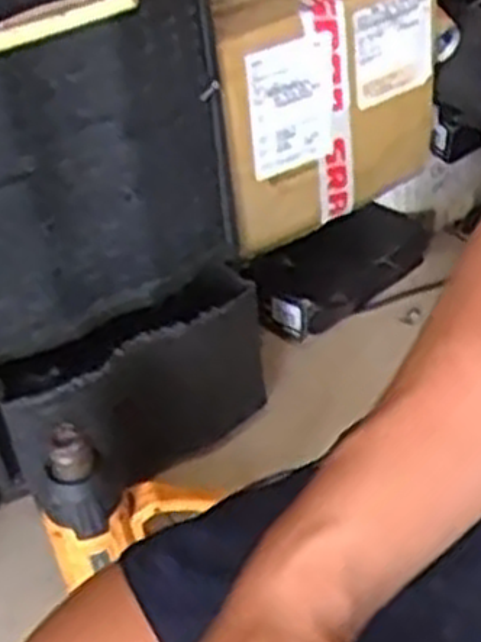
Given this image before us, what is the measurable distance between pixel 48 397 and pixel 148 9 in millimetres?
380

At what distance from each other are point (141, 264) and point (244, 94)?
206mm

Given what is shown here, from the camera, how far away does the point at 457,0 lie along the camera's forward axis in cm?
126.7

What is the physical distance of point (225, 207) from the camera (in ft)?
3.75

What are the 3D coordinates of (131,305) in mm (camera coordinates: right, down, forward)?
(-116, -16, 1128)

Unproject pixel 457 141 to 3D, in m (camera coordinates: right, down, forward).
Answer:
(0.268, -0.221, 1.281)

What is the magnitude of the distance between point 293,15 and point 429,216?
1.490 feet

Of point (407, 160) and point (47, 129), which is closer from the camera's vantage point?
point (47, 129)

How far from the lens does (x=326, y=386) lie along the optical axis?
1.30 meters

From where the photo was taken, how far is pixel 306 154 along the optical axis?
3.873ft

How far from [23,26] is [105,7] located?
0.254ft

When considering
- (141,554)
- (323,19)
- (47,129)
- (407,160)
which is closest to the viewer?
(141,554)

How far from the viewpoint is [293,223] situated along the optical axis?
121.9 cm

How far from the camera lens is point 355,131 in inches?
46.32

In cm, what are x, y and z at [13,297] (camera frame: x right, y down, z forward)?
(-22.2, -2.2, 104.9)

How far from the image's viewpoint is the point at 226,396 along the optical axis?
122.9 centimetres

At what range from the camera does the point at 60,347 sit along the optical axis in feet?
3.61

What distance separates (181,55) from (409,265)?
557mm

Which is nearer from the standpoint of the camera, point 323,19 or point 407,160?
point 323,19

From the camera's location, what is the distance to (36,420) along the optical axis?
104.6 cm

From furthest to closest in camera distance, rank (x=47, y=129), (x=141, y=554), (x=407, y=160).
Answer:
(x=407, y=160) → (x=47, y=129) → (x=141, y=554)

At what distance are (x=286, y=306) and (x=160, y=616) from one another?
0.89 metres

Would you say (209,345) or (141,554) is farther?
(209,345)
